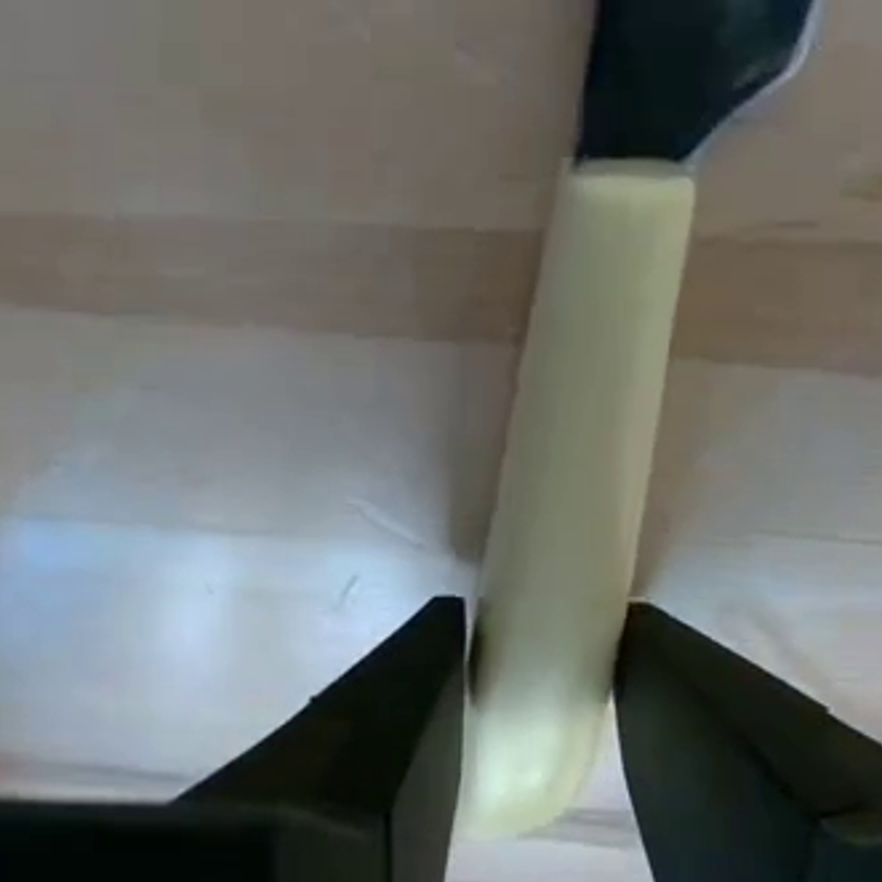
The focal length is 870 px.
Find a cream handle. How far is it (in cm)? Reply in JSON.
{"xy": [595, 358], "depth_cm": 8.1}
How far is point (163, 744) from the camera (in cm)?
16.5
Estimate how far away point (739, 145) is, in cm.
7.0
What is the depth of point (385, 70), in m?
0.070
